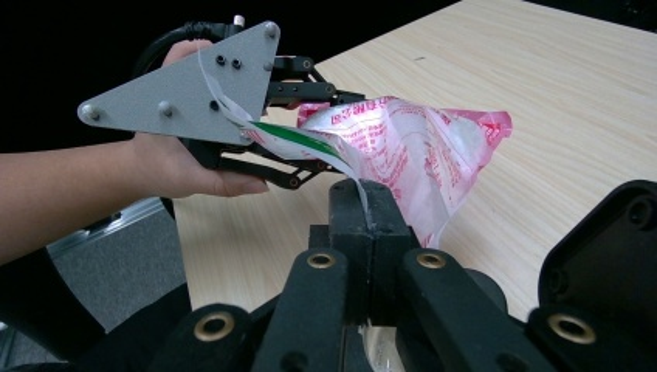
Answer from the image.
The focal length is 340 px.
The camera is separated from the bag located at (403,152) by 17 cm.
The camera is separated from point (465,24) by 51 cm.
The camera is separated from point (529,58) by 42 cm.
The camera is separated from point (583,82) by 37 cm.
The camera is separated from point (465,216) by 29 cm.
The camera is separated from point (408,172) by 17 cm.
